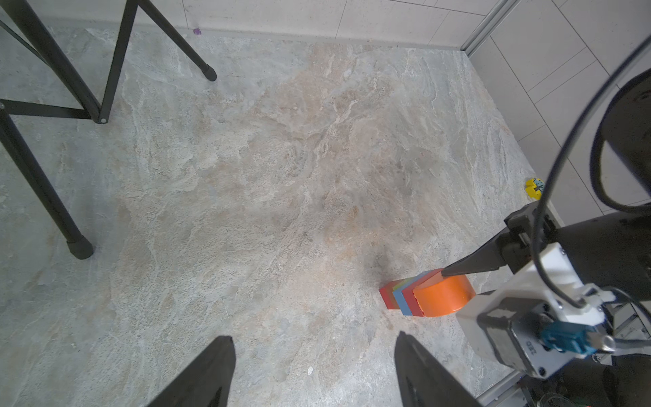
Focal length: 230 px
how much further does the gripper need to advance to be level with the blue brick near (399, 299)

Around 6.5 inches

Is the blue brick near (399, 299) located at the right of the gripper, in this picture?

Yes

